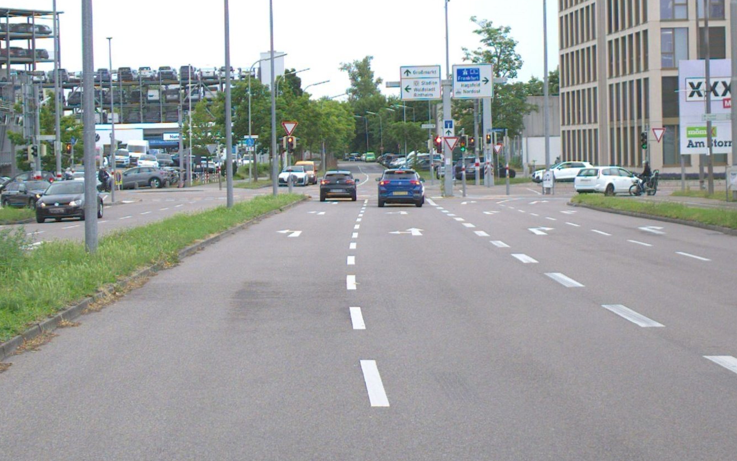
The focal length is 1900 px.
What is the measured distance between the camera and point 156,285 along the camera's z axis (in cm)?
2375

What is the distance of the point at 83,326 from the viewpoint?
17.9 meters

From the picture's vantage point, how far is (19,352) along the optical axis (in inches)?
598

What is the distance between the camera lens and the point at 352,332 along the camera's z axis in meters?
17.5

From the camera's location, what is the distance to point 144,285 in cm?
2371

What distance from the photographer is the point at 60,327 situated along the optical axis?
57.4 ft

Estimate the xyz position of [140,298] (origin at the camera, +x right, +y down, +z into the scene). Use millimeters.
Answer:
(-2622, 777, 21760)

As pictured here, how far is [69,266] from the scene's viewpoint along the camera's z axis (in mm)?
23332

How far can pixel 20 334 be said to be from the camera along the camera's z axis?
1576 centimetres

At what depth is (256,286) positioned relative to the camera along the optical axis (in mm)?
23766
